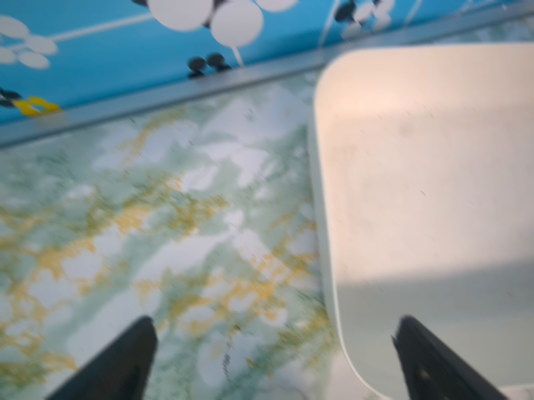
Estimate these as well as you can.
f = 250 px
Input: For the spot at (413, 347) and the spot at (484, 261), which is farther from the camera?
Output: spot at (484, 261)
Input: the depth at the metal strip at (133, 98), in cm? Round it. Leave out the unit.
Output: 28
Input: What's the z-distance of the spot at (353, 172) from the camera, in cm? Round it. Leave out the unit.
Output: 27
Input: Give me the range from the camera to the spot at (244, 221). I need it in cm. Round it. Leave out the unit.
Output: 26
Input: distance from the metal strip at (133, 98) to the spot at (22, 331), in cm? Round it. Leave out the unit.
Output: 24
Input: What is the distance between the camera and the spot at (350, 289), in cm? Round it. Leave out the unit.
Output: 26
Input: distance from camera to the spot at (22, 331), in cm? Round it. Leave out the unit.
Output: 24
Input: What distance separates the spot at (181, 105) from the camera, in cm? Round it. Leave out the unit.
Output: 27
